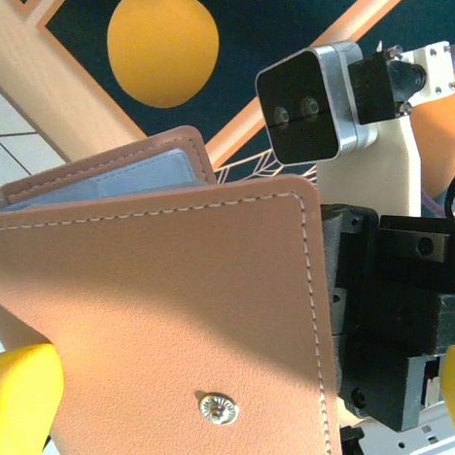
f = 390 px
Operator: To line up with the card holder at [171, 298], should the gripper sidestep left or right?
Robot: left
Operator: Which vertical direction, in this photo, should the gripper move to put distance between itself and the card holder at [171, 298]?
Robot: down
Operator: In the image, to move the card holder at [171, 298] to the metal snap stud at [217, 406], is the direction down or up?
Robot: down
